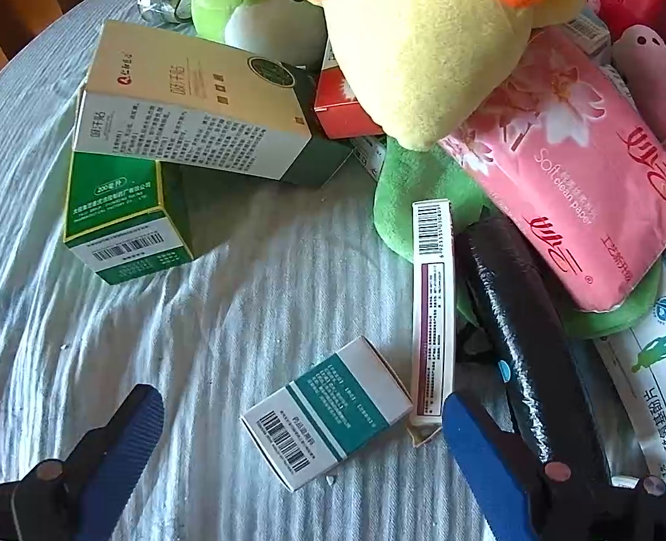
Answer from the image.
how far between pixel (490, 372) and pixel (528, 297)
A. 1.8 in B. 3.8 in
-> A.
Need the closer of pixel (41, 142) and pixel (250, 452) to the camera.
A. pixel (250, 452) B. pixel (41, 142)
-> A.
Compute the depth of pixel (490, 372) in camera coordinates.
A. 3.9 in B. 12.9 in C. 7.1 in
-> C.
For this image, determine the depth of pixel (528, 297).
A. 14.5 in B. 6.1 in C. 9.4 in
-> B.
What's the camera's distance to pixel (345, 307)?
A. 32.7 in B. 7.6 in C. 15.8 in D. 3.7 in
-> B.
